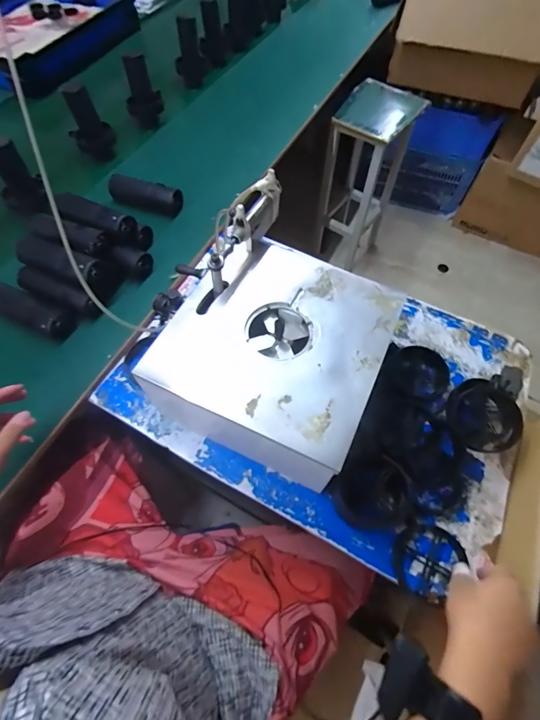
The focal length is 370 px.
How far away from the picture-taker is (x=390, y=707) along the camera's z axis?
13.82 inches

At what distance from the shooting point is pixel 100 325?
0.704 m

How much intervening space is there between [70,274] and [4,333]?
0.171 metres

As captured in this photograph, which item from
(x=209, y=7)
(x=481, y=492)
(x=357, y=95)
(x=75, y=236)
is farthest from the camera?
(x=357, y=95)

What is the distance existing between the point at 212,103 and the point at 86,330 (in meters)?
0.935

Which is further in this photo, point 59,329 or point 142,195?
point 142,195

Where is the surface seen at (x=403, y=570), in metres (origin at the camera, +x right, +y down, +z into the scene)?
(0.190, 0.300, 0.524)

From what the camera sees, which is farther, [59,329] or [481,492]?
[59,329]

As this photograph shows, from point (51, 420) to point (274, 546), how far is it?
453 millimetres

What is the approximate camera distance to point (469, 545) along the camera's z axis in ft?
1.769

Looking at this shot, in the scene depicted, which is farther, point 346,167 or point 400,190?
point 400,190

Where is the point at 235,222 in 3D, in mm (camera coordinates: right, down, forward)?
(-51, -202, 541)

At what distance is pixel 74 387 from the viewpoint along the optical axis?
0.649m

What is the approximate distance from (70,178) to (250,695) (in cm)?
120.8

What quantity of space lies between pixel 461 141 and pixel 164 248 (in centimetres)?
157.0

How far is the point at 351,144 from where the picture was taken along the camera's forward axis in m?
1.452

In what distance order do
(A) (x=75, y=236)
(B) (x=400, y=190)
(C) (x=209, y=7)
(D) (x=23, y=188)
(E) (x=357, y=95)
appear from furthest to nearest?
(B) (x=400, y=190)
(E) (x=357, y=95)
(C) (x=209, y=7)
(D) (x=23, y=188)
(A) (x=75, y=236)

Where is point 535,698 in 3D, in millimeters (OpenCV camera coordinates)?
(539, 689, 747)

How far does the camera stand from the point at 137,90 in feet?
3.296

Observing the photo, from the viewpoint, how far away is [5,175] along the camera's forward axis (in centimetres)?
79.3

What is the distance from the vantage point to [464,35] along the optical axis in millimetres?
1368

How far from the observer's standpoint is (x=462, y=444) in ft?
1.910

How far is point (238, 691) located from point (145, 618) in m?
0.181
